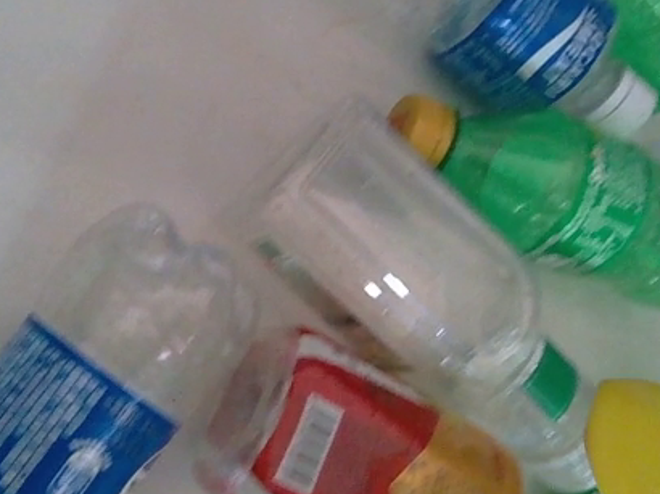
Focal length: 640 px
Camera frame question: should the TCP go up or down to point at the red-label bottle at x=364, y=469? -> down
If the hand keeps moving straight where it points, how far until the fingertips are level with the red-label bottle at x=364, y=469 in cm? -> 5.7
How far is the blue-label bottle at x=66, y=430 laterally from where the fingertips are in cm? -> left 5.2
In the photo, does the red-label bottle at x=364, y=469 appear to the left of the hand? True or false? -> False
What's the approach-axis offset to the blue-label bottle at x=66, y=430 from the fingertips in cm? -> 4.9
